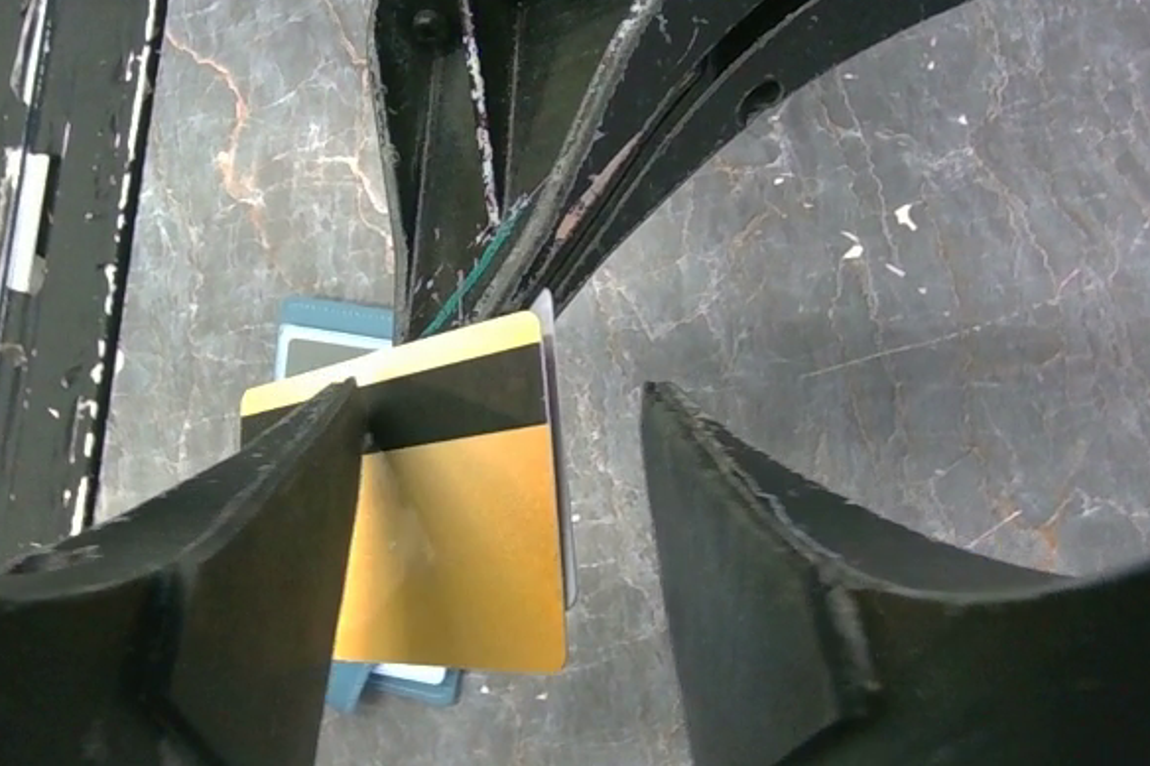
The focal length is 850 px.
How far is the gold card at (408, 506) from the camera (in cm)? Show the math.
Real size ~ 5.3 cm
Opposite edges: (388, 348), (429, 664)
Apparent size = sqrt((429 - 388)**2 + (664 - 348)**2) = 319 px
Depth = focal length * real size / apparent size = 850 * 5.3 / 319 = 14.1 cm
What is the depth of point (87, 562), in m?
0.07
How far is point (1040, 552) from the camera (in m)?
0.32
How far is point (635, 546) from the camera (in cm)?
34.9
